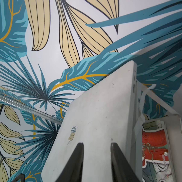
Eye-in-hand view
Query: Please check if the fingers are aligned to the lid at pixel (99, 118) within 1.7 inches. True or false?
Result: true
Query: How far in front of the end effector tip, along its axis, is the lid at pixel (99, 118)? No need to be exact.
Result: Something like 6 centimeters.
